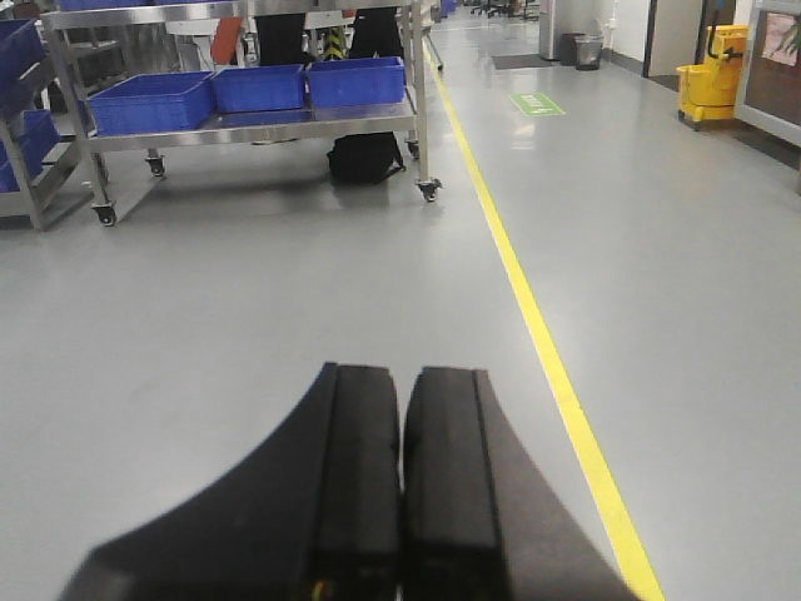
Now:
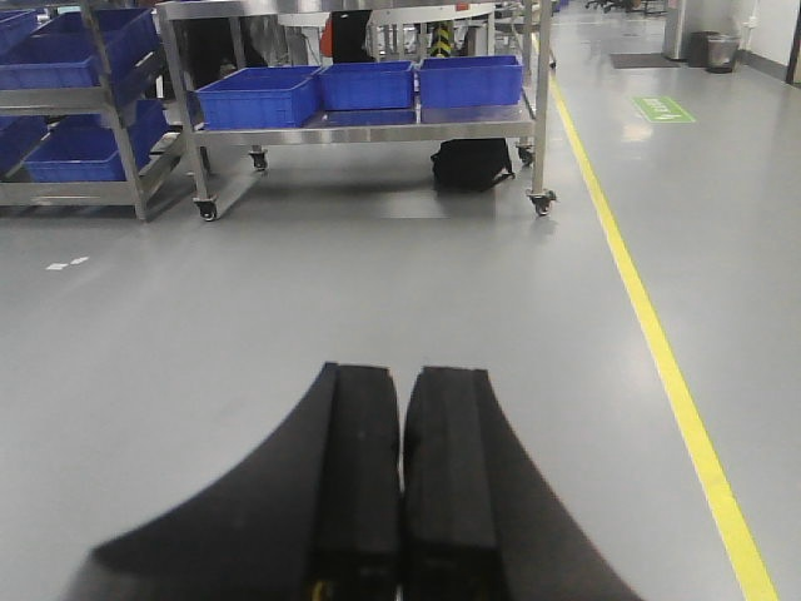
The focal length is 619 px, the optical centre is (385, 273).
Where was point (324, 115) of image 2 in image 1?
[219, 117]
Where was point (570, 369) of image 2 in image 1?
[456, 329]
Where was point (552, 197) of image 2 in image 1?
[438, 184]
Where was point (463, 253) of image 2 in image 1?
[361, 239]
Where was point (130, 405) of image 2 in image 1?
[43, 398]
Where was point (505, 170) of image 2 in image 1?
[395, 163]
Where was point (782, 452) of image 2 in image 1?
[628, 376]
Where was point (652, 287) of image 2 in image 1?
[526, 256]
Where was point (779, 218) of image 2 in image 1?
[631, 192]
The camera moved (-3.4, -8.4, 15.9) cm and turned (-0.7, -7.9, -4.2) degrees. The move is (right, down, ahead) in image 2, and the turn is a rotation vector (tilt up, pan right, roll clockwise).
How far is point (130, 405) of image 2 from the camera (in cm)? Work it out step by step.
In image 1: (43, 398)
Lens distortion: small
With the camera's turn undone = (43, 398) rotated by (0.7, 7.9, 4.2) degrees = (140, 362)
Parallax in y = 362 - 405 = -43 px
Pixels from centre = 362 - 273 = 89 px
Depth = (focal length × move down - pixels from centre × move ahead) / parallax = (619 × (-8.4) - 89 × 15.9) / (-43) = (-5199.6 - 1415.1) / (-43) = -6614.7 / (-43) = 153.8 cm
